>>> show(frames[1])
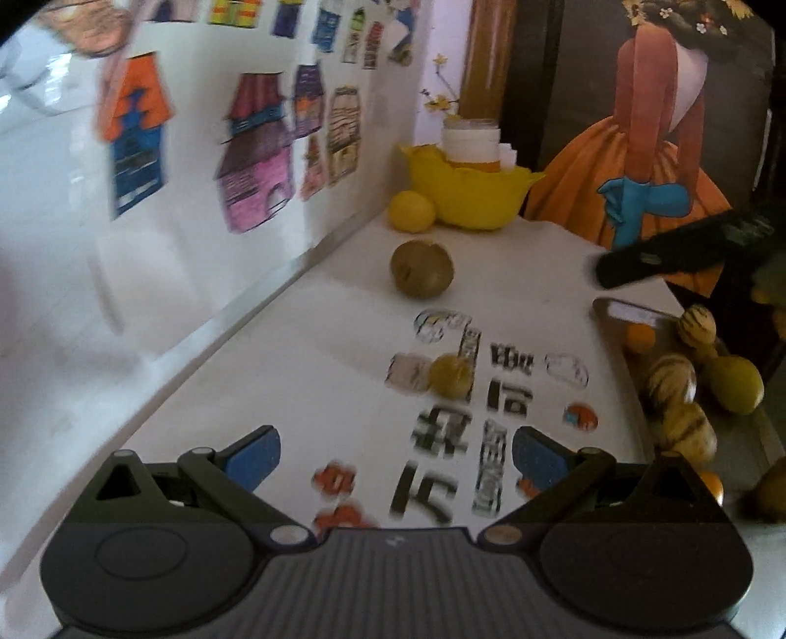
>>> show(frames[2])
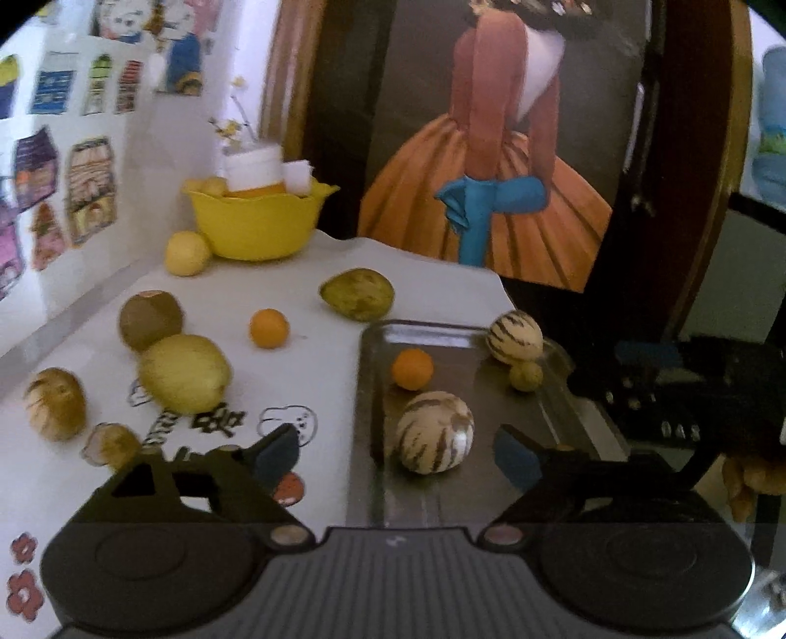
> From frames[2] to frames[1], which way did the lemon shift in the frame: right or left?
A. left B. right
B
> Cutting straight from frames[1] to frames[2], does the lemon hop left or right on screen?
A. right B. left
B
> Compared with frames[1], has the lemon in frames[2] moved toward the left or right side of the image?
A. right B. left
B
